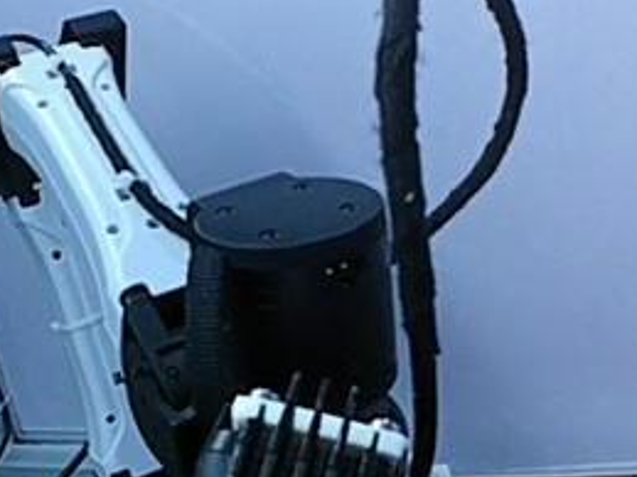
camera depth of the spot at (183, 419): 0.29 meters
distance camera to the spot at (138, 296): 0.33 meters
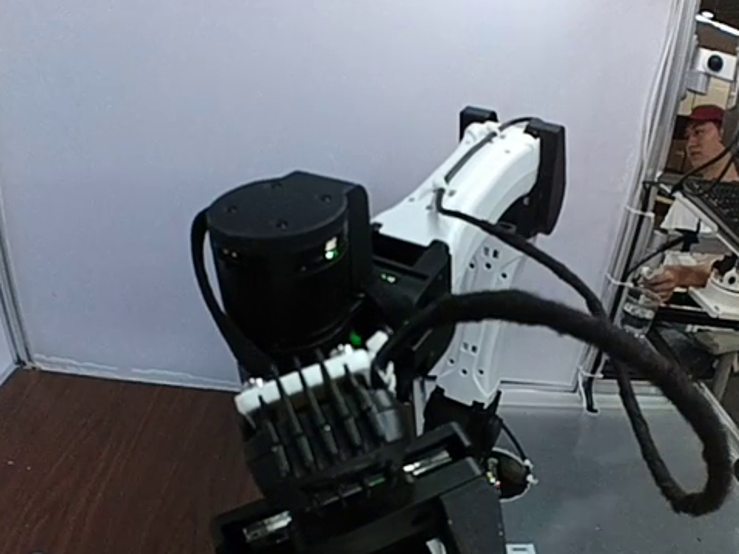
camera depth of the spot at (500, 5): 0.59 meters
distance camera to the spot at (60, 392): 0.73 meters
